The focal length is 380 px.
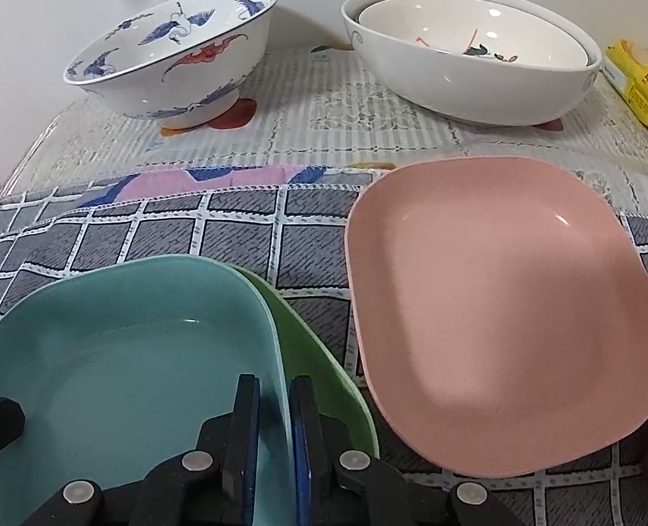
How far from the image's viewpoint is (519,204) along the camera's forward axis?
180 millimetres

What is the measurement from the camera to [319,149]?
24.0 centimetres

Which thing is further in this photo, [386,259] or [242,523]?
[386,259]

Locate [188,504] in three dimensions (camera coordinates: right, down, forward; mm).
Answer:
(-25, 47, 60)

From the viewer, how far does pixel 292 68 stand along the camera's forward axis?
1.052 ft

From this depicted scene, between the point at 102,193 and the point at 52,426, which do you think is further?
the point at 102,193

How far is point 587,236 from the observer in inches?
6.38

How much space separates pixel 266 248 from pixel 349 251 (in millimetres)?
54

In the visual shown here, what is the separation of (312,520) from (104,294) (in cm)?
13.6

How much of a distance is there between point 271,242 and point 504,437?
13.9 cm

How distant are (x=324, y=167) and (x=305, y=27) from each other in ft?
0.725

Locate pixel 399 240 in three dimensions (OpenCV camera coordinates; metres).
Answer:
(0.035, -0.011, 0.176)

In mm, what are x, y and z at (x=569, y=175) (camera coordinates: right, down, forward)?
(130, -47, 167)

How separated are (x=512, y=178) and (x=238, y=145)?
177mm

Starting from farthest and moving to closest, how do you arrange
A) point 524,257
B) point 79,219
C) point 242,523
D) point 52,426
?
point 79,219, point 524,257, point 52,426, point 242,523

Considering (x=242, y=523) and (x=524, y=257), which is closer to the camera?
(x=242, y=523)

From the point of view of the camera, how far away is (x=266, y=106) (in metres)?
0.283

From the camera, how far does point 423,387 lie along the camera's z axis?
138mm

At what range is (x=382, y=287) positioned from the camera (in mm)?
158

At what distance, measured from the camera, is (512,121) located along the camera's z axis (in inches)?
8.32

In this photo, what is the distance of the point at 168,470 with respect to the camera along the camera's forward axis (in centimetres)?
6.6

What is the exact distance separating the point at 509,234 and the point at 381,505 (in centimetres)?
15.4

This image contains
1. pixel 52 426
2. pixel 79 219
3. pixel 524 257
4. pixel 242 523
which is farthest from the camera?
pixel 79 219
